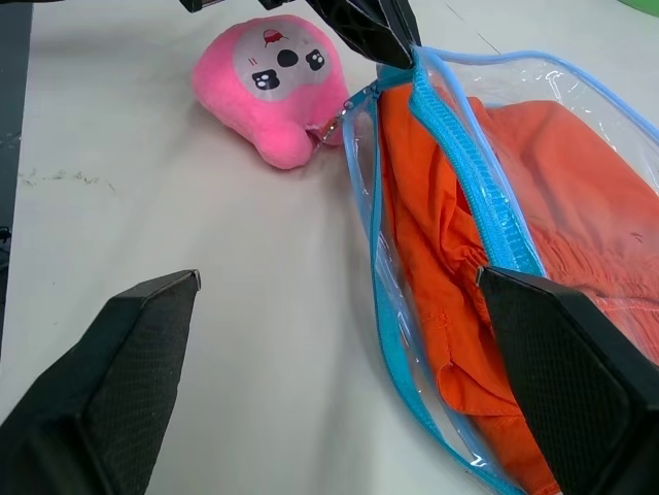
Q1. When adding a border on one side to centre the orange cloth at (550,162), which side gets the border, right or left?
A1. right

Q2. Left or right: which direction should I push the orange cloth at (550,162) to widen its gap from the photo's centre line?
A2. right

